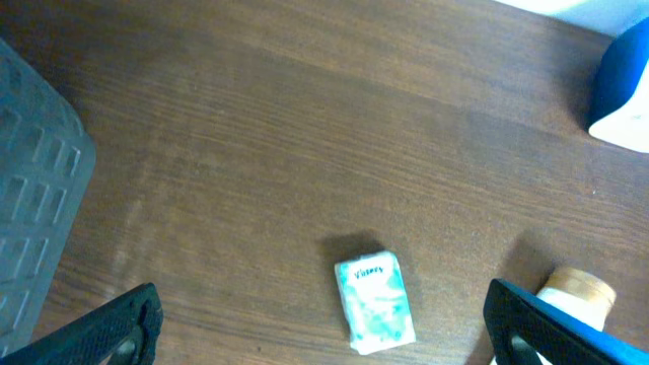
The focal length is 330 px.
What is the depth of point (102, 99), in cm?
31.0
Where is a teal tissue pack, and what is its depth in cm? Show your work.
Pixel: (368, 275)
Edges: (344, 309), (405, 296)
Apparent size = √((405 - 344)² + (309 - 296)²) = 62 px
True size ≈ 5.3 cm
Distance from the camera = focal length × true size / apparent size = 330 × 5.3 / 62 = 28.2 cm
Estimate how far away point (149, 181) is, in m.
0.30
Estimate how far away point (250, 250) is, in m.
0.30
